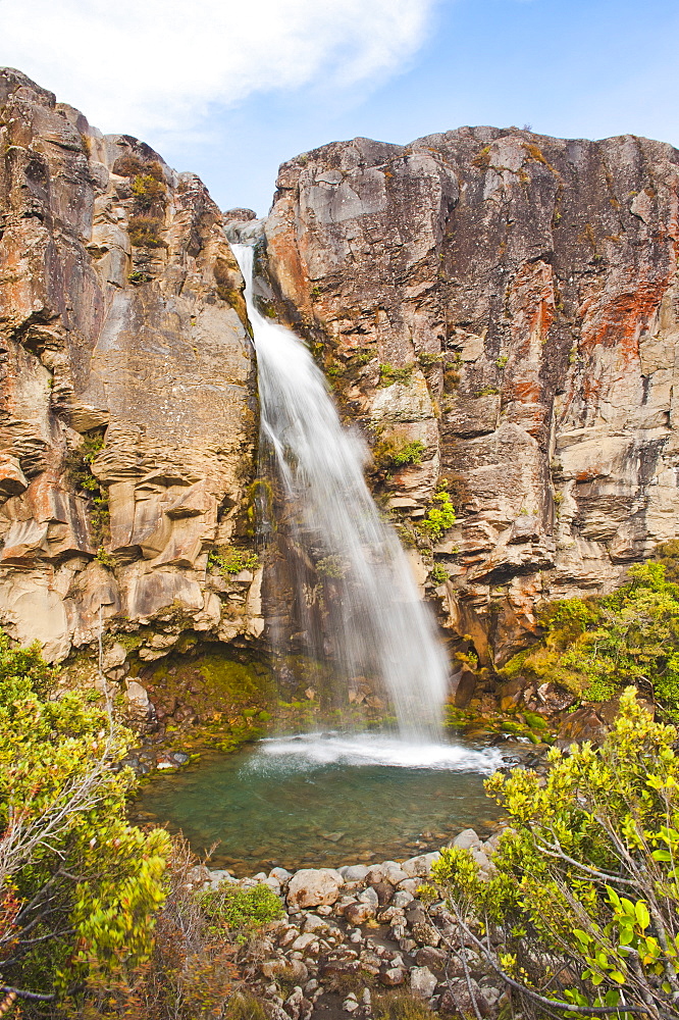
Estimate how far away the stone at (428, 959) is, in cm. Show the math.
Edges: (415, 953), (445, 963)
Physical size ≈ 34.3 cm
Size in the image = √((445 - 415)² + (963 - 953)²) = 32 px
Focal length ≈ 520 px
Distance from the camera = focal length × physical size / size in the image = 520 × 34.3 / 32 = 557.4 cm
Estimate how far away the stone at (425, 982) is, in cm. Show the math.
Edges: (423, 966), (423, 999)
Physical size ≈ 33.7 cm
Size in the image = 999 - 966 = 33 px
Distance from the camera = focal length × physical size / size in the image = 520 × 33.7 / 33 = 531.0 cm
